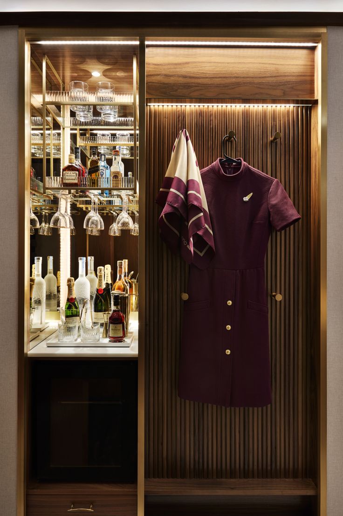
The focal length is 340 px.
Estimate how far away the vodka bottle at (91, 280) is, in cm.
199.0
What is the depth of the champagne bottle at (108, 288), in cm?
196.9
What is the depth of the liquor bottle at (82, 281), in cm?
193.0
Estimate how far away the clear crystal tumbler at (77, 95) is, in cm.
176.2
